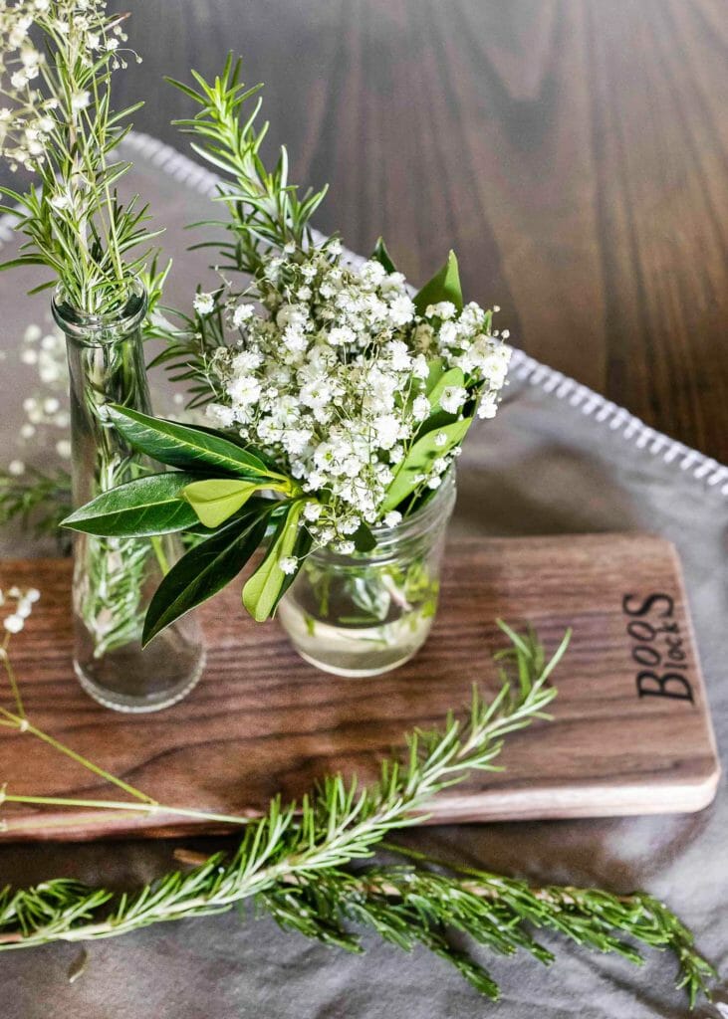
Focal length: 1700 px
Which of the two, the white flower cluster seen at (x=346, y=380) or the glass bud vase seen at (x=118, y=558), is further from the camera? the glass bud vase
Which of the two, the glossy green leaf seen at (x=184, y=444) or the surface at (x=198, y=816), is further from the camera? the surface at (x=198, y=816)
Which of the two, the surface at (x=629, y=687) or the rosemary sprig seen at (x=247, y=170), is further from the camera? the surface at (x=629, y=687)
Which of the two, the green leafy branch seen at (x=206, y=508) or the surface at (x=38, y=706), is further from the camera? the surface at (x=38, y=706)
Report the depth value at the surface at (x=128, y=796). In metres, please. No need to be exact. roughly 0.74 metres
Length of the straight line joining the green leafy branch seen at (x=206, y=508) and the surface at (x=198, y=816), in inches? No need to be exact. roughly 7 inches
